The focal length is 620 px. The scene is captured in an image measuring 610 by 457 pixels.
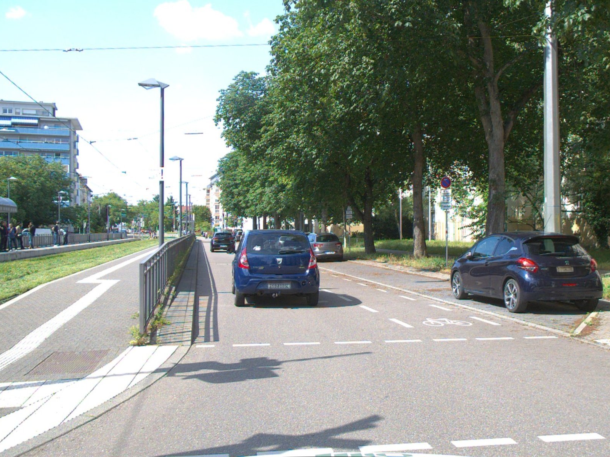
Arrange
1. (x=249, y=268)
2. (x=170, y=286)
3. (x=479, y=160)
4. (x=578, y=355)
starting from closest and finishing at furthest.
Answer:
1. (x=578, y=355)
2. (x=249, y=268)
3. (x=170, y=286)
4. (x=479, y=160)

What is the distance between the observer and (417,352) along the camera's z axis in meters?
7.52

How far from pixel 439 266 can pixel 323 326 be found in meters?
14.6

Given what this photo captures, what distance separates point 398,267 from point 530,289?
13.2 m

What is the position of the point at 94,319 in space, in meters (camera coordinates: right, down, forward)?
(-3.25, 1.34, 9.68)

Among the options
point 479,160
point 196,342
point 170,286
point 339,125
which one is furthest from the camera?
point 479,160

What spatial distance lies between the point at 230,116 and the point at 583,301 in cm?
2345

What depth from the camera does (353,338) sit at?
8.58m

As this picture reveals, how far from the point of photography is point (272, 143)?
1293 inches

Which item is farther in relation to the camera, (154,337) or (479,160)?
(479,160)

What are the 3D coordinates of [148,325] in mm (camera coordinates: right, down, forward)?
(-2104, 1251, 8409)

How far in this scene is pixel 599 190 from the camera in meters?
37.3

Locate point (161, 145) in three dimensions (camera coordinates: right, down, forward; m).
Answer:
(-3.34, -1.84, 14.47)

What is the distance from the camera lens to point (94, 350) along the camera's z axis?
25.3 feet

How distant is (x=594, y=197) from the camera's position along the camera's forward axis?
3843 centimetres

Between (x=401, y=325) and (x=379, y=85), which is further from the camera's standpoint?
(x=379, y=85)

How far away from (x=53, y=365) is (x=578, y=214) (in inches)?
1801

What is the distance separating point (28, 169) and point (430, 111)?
2735 inches

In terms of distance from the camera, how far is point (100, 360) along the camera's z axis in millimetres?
7121

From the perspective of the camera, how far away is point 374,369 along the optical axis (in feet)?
22.0

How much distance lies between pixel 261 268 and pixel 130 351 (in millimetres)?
4273

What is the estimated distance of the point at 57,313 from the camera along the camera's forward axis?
1021 cm

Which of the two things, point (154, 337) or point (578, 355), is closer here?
point (578, 355)
